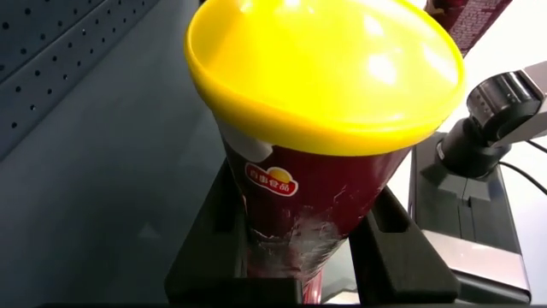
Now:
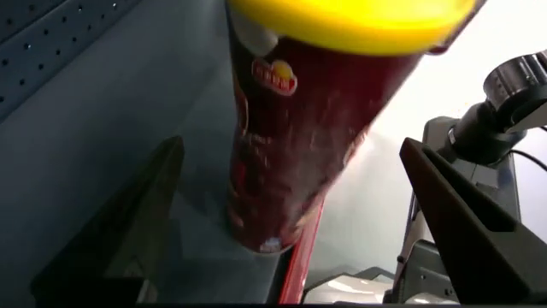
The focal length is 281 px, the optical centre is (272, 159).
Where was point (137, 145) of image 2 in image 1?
[125, 202]
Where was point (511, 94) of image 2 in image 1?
[495, 112]
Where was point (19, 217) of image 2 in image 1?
out of view
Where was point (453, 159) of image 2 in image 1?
[443, 175]
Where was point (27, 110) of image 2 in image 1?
[0, 174]
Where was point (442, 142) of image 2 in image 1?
[431, 157]
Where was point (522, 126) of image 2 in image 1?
[507, 140]
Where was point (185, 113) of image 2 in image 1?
[174, 161]
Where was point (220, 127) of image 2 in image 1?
[212, 173]
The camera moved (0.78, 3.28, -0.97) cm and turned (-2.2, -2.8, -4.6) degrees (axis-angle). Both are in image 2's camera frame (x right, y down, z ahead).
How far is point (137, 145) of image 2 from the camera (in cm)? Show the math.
In image 1: (125, 202)
Lens distortion: small
With the camera's turn undone = (125, 202) rotated by (2.2, 2.8, 4.6) degrees = (140, 179)
Shift in y = 179 - 145 = 34 px
Pixels from centre = 179 - 159 = 20 px
Depth = (focal length * move down - pixels from centre * move ahead) / shift = (281 * 3.28 - 20 * (-0.97)) / 34 = (921.68 - (-19.4)) / 34 = 941.08 / 34 = 27.7 cm
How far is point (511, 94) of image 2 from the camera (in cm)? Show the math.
In image 1: (495, 112)
Lens distortion: small
With the camera's turn undone = (495, 112) rotated by (2.2, 2.8, 4.6) degrees = (523, 118)
Shift in y = 118 - 94 = 24 px
Pixels from centre = 118 - 159 = -41 px
Depth = (focal length * move down - pixels from centre * move ahead) / shift = (281 * 3.28 - (-41) * (-0.97)) / 24 = (921.68 - 39.77) / 24 = 881.91 / 24 = 36.7 cm
